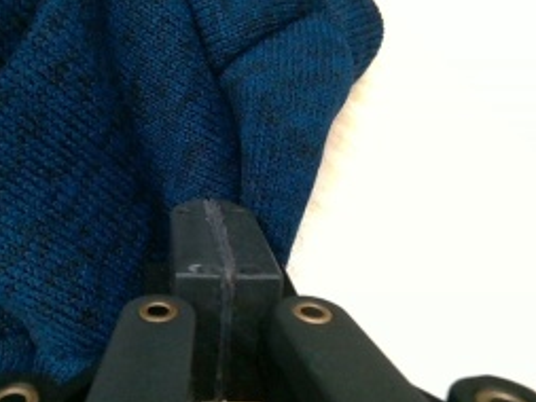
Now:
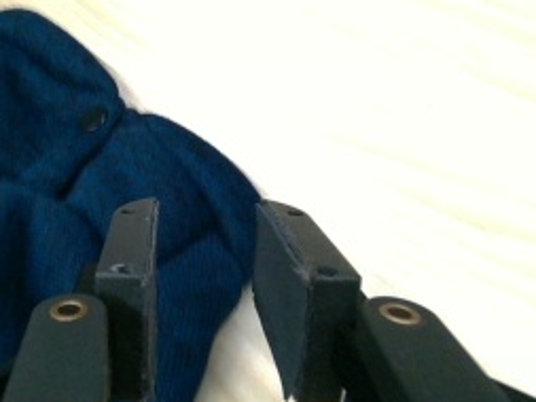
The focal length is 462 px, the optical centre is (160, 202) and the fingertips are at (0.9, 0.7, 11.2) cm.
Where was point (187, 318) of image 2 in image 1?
[301, 103]
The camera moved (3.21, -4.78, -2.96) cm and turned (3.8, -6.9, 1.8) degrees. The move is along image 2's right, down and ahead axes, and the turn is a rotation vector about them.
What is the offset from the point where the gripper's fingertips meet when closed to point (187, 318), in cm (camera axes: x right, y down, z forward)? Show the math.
Same point in image 1: (301, 103)
Lens distortion: small
Without the rotation = (301, 103) rotated by (-3.8, 6.9, -1.8) degrees = (359, 126)
Shift in y = 126 - 318 = -192 px
Pixels from centre = 126 - 202 = -76 px
Depth = (focal length * move down - pixels from centre * move ahead) / shift = (462 * (-4.78) - (-76) * (-2.96)) / (-192) = (-2208.36 - 224.96) / (-192) = -2433.32 / (-192) = 12.7 cm
Right of the camera = (x - centre x) * depth / focal length = (187 - 160) * 12.7 / 462 = 0.7 cm
Down from the camera = (y - centre y) * depth / focal length = (318 - 202) * 12.7 / 462 = 3.2 cm
From the fingertips = (right, down, depth) - fingertips = (0.7, 3.2, 12.7) - (0.9, 0.7, 11.2) = (-0.2, 2.5, 1.5) cm
Between the fingers? no
